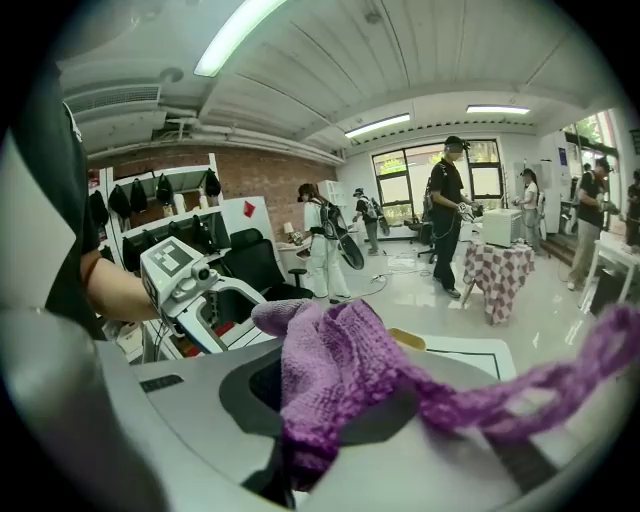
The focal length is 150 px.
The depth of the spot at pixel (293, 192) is 311.6 centimetres.
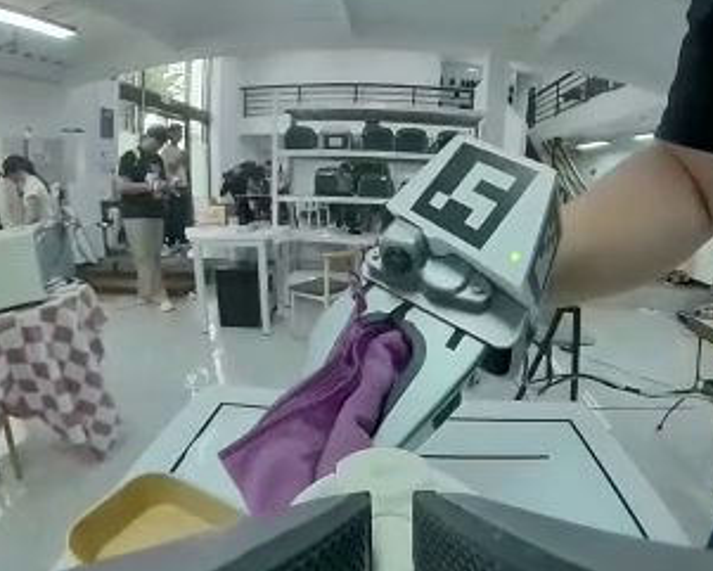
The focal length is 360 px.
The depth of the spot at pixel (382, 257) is 21.1 centimetres.
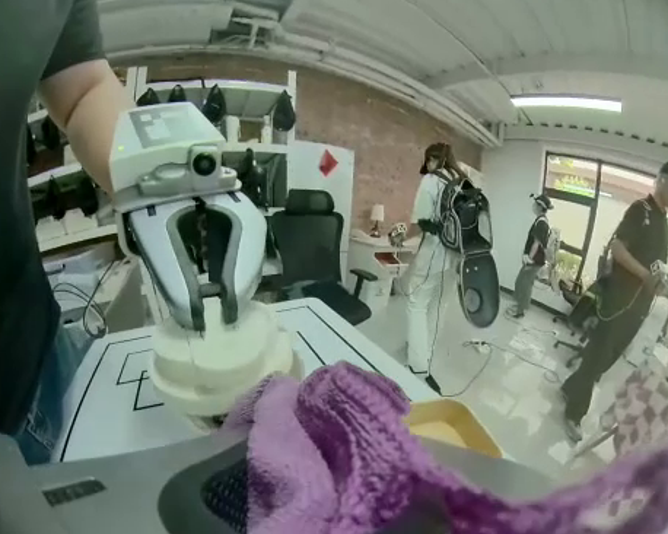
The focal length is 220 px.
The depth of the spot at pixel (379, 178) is 286.4 centimetres.
